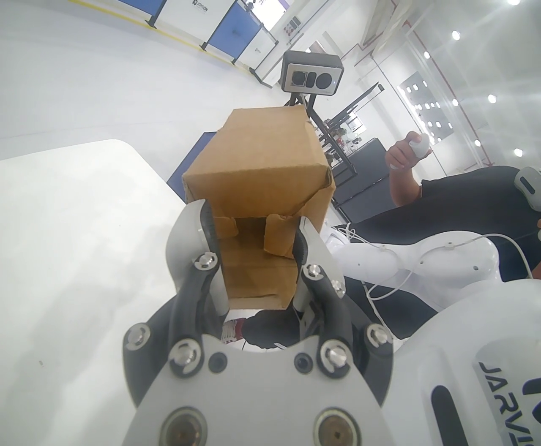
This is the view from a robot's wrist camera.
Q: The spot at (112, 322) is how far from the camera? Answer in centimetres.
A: About 39.9 cm
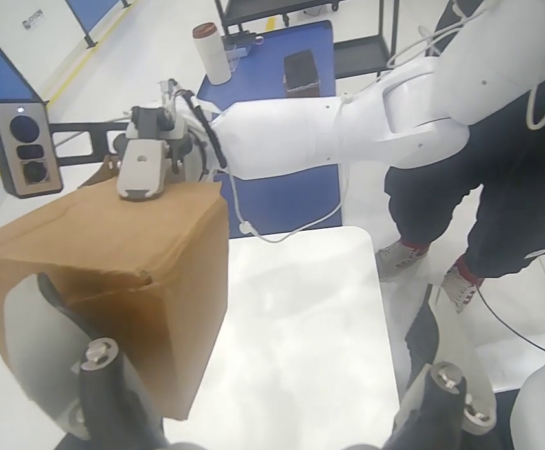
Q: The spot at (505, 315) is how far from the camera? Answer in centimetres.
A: About 113.7 cm
